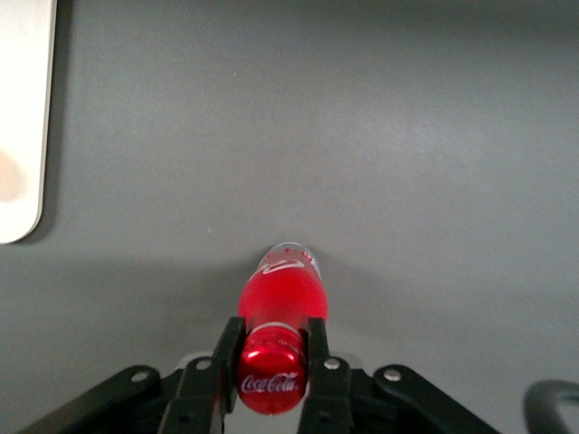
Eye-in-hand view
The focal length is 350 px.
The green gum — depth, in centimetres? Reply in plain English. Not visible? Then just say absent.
absent
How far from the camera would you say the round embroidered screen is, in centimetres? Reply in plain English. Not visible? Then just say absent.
absent
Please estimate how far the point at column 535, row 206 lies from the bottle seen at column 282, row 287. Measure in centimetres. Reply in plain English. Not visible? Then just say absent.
The segment joining the point at column 535, row 206 and the bottle seen at column 282, row 287 has a length of 28.1 centimetres.
